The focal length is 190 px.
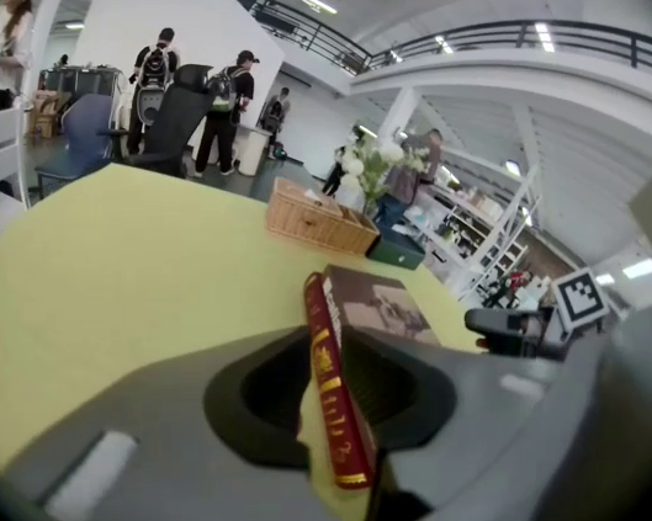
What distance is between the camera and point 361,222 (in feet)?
1.822

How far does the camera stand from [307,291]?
0.973ft

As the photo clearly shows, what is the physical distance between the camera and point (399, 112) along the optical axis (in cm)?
217.6

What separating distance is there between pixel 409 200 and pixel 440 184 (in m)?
0.433

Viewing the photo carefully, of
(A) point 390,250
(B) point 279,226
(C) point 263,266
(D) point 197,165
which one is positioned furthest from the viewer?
(D) point 197,165

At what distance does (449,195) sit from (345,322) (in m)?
1.932

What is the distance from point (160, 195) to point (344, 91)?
5.110 m

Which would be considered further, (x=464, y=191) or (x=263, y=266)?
(x=464, y=191)

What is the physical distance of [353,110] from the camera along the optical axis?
431.5 centimetres

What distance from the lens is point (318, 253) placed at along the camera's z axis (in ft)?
1.494

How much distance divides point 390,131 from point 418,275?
8.881 ft

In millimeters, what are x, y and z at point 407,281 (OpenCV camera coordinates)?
(259, 71, 571)

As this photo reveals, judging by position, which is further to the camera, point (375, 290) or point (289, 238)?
point (289, 238)

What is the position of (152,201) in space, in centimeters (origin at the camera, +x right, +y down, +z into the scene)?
(-36.4, -11.2, 28.7)

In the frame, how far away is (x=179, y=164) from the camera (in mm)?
790

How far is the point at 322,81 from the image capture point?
3.173 metres

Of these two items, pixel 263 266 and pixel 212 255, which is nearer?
pixel 212 255

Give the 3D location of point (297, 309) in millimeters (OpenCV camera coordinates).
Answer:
(-45, 80, 295)

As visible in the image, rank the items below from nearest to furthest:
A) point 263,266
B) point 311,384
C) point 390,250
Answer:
point 311,384 < point 263,266 < point 390,250

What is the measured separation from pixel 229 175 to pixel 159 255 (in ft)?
8.955

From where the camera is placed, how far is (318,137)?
4668 mm

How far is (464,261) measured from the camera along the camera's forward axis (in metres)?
1.433

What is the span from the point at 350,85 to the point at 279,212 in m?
5.150
